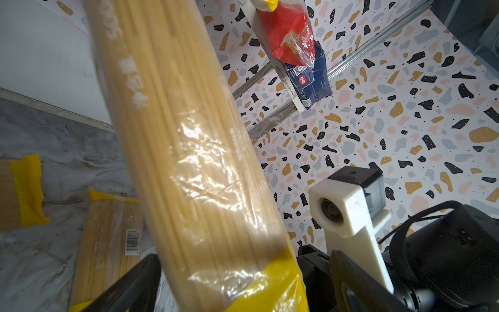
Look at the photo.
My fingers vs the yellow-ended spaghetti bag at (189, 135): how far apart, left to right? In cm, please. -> 2.1 centimetres to the left
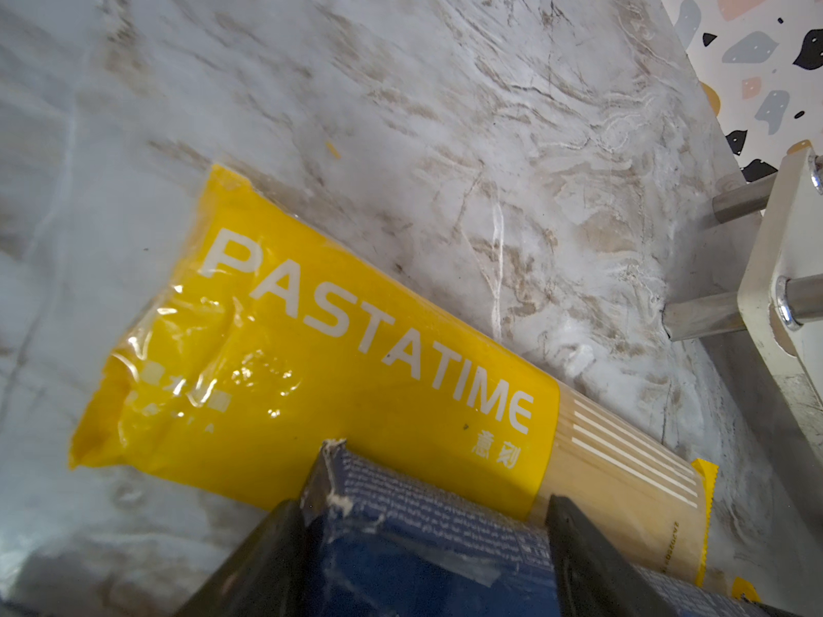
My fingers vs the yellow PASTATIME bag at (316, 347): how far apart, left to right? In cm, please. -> 3.5 centimetres to the left
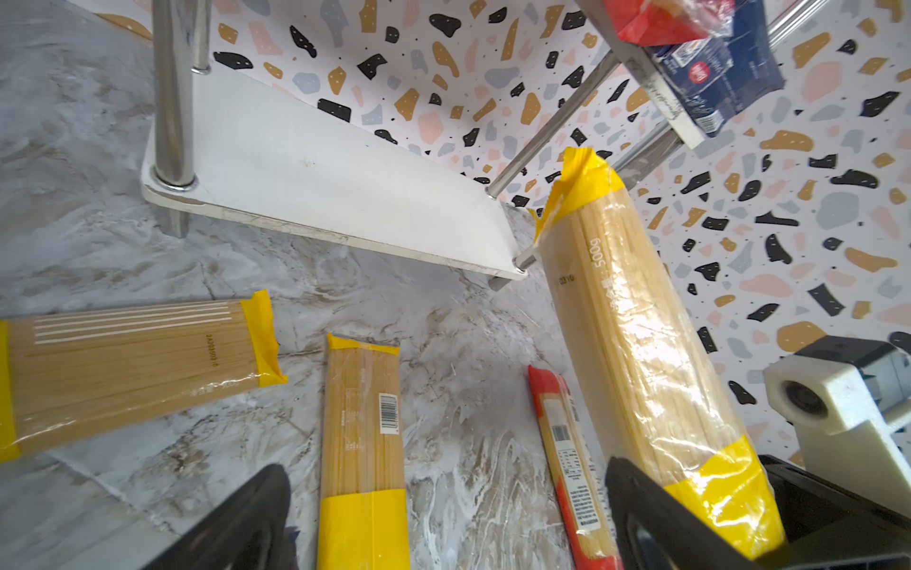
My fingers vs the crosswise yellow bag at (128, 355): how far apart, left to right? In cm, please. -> 23.0 centimetres to the left
